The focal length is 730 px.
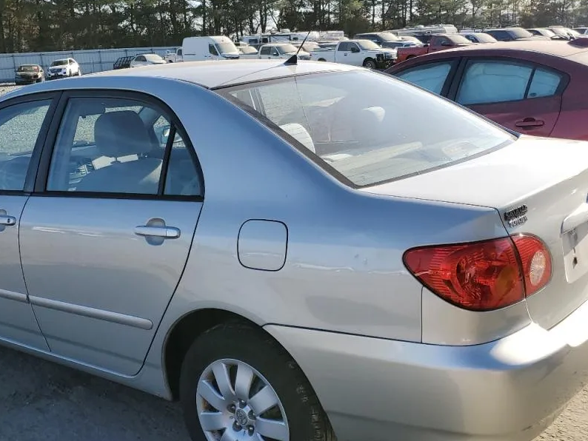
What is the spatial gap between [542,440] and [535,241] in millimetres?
1219

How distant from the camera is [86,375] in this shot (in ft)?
13.0

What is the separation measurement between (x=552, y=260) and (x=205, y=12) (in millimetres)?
64701

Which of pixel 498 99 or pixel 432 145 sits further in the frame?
pixel 498 99

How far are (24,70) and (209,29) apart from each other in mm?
28036

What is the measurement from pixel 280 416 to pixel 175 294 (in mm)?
617

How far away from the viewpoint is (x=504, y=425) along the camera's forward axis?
2.25m

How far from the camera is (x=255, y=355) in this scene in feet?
8.54

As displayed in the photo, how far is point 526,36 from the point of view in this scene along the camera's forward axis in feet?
106

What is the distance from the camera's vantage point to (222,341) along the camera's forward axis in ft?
8.86

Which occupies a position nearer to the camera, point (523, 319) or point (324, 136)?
point (523, 319)

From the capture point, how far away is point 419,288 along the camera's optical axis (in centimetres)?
224

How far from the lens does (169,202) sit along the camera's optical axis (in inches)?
113

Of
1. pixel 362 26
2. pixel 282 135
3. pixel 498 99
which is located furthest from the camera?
pixel 362 26

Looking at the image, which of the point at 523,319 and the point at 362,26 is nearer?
the point at 523,319

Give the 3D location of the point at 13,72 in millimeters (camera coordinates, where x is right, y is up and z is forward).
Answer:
(-18064, 9497, 47025)

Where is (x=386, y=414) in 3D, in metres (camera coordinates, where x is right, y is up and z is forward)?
(0.30, -0.63, 2.36)

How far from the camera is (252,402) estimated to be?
2.69 m

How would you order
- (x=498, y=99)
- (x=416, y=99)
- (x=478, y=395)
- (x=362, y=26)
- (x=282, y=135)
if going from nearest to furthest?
(x=478, y=395) < (x=282, y=135) < (x=416, y=99) < (x=498, y=99) < (x=362, y=26)

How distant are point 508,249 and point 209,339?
3.78ft

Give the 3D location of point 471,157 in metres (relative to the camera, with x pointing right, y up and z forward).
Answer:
(0.70, 0.25, 2.95)

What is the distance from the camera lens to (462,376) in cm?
219

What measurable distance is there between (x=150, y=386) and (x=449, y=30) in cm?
5108
